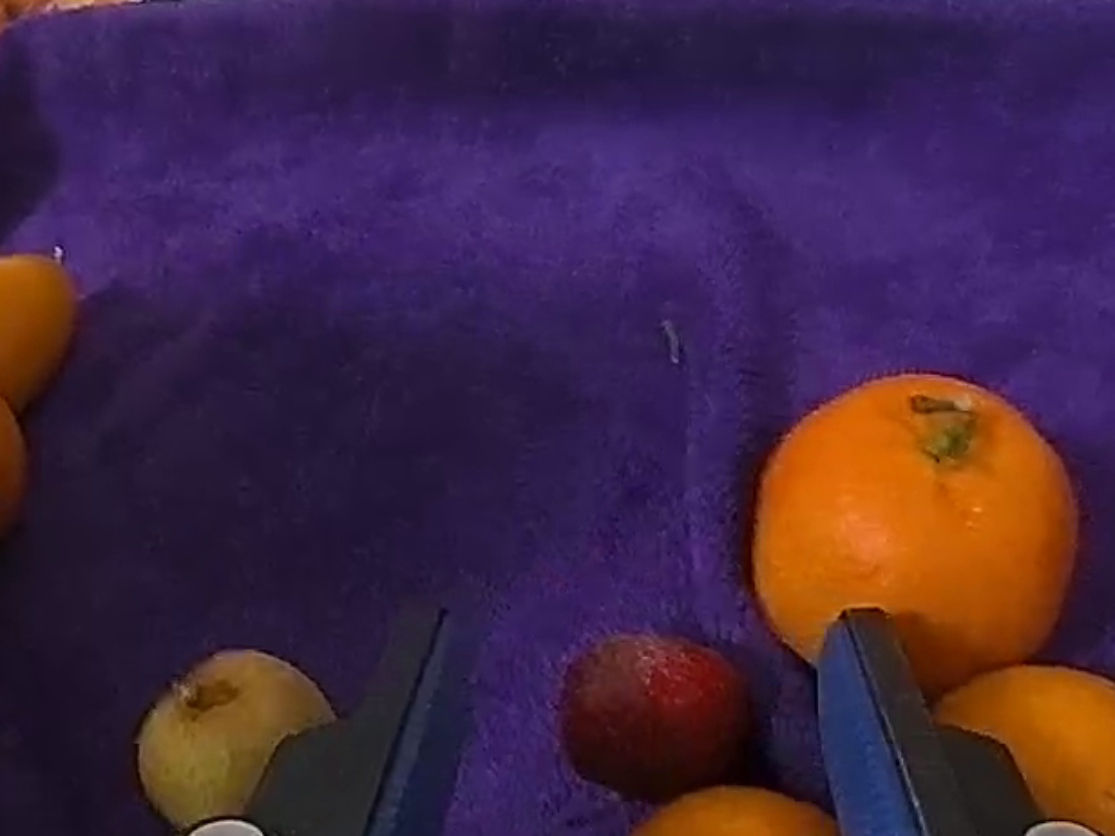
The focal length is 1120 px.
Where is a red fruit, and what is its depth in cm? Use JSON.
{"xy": [656, 713], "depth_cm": 13.2}
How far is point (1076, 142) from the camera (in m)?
0.202
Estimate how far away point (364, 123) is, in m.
0.252
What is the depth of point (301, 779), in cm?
8.6
